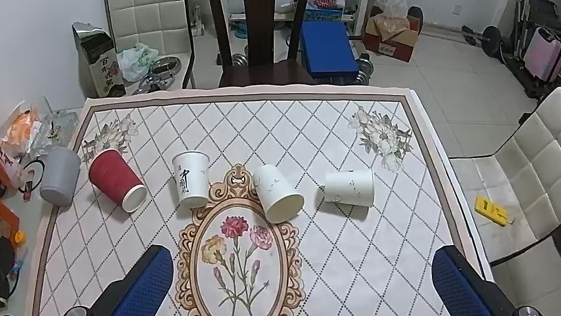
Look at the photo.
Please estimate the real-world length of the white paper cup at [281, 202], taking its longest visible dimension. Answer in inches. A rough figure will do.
4
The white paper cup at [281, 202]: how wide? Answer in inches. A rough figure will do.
2
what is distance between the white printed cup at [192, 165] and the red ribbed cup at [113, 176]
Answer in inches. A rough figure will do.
6
